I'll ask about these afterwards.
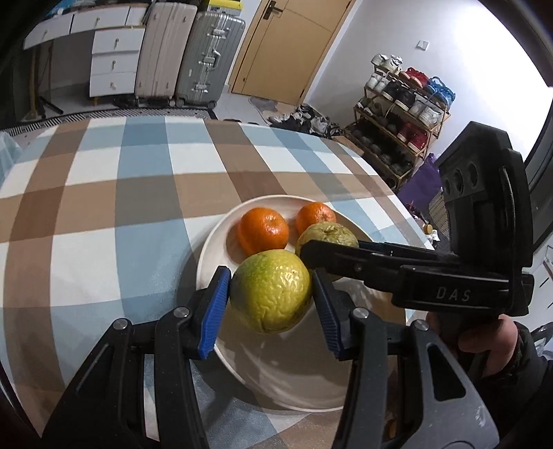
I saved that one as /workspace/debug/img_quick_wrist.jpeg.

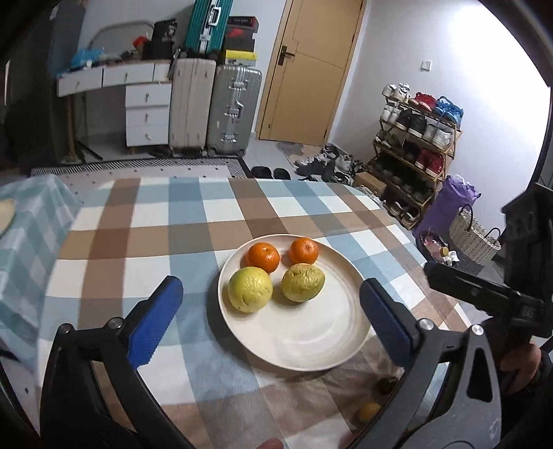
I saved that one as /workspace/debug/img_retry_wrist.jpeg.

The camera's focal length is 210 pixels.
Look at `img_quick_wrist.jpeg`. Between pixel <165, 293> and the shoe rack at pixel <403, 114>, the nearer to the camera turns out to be pixel <165, 293>.
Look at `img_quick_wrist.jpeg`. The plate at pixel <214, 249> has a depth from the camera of 14.8 cm.
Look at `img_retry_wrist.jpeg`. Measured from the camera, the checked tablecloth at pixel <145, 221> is 30.2 cm away.
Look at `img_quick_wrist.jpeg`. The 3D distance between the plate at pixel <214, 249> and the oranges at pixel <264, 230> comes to 3.9 cm.
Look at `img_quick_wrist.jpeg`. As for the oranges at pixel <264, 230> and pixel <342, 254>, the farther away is the oranges at pixel <264, 230>.
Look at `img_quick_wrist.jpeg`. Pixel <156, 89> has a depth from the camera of 110.2 cm.
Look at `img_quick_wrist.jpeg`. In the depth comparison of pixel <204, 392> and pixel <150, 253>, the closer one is pixel <204, 392>.
